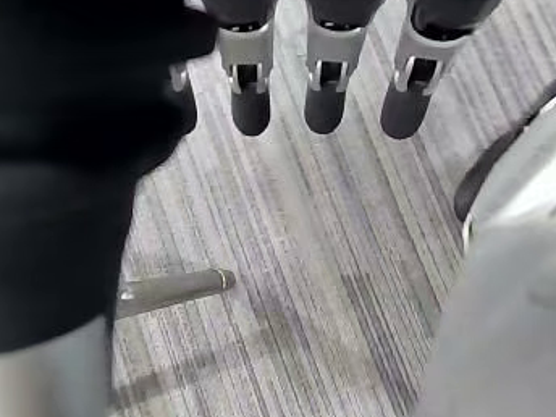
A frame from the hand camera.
[request] From the camera, how far is the spot at pixel column 408, row 67?
A. 8.5 centimetres B. 4.7 centimetres C. 15.5 centimetres
[reply] C.
[request] please estimate depth for the spot at pixel column 391, row 411
A. 41.0 centimetres B. 58.7 centimetres C. 28.7 centimetres D. 83.8 centimetres
[reply] B.
[request] How far would I have to move to get from the spot at pixel column 408, row 67 to the spot at pixel column 391, row 411 in a straight line?
A. 92.3 centimetres B. 52.7 centimetres C. 30.1 centimetres
[reply] B.
